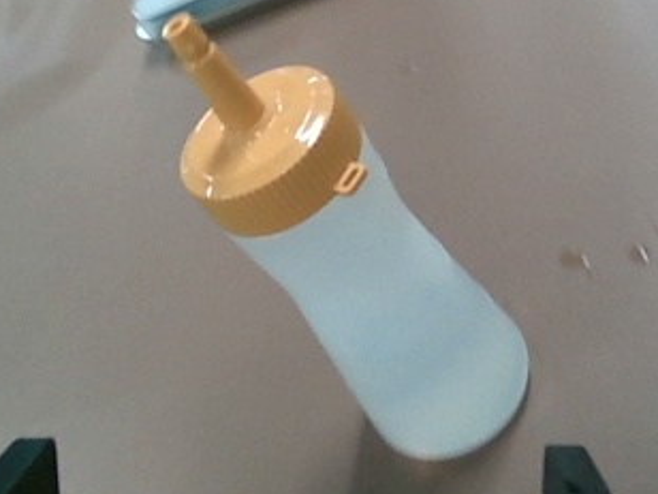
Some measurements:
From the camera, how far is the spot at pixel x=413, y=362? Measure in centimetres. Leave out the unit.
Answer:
28.7
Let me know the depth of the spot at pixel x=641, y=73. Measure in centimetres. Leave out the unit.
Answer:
39.9
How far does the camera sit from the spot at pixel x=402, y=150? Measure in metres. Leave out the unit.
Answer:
0.449
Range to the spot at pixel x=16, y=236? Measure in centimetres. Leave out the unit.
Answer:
58.4
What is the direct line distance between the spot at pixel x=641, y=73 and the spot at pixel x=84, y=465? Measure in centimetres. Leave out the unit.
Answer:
33.6
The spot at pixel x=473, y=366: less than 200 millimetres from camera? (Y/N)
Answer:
N.
